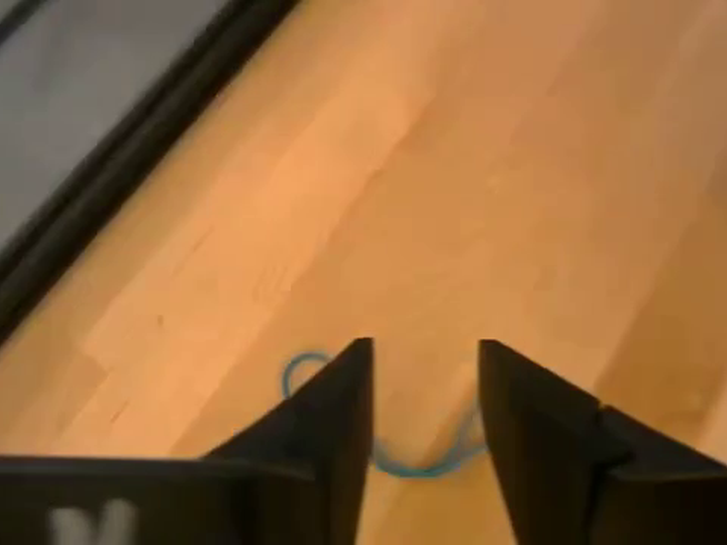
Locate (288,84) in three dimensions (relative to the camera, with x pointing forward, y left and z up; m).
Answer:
(0.272, 0.041, 0.104)

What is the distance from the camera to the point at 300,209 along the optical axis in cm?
25.0

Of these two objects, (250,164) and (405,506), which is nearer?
(405,506)

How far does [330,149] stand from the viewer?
25.9cm

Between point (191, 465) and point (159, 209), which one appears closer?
point (191, 465)

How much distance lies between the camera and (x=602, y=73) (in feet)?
0.866

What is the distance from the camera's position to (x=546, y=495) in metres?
0.072

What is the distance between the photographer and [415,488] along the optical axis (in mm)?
209

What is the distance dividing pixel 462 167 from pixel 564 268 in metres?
0.071

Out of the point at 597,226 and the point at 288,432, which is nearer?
the point at 288,432

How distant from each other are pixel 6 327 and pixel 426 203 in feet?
0.692

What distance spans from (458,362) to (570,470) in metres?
0.161

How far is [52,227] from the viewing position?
0.237 m

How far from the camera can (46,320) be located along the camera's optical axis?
0.239m

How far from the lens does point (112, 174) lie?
0.802 feet

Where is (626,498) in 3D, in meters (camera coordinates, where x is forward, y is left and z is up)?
(0.052, -0.028, -0.024)

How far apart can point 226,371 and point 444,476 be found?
0.109 metres
